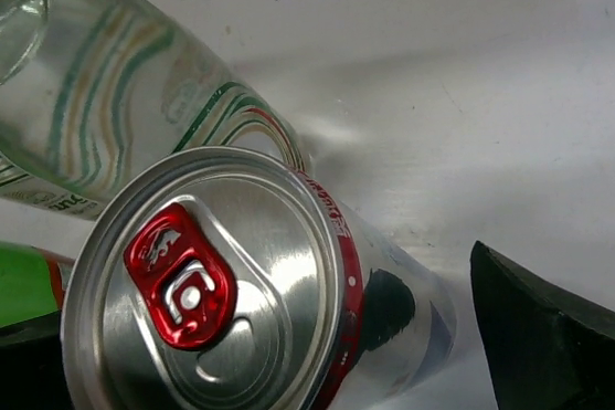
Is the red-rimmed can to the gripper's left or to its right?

The answer is left.

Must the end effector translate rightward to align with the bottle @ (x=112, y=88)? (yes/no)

No

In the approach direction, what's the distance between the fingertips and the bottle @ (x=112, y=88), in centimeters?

Something like 1.3 cm.

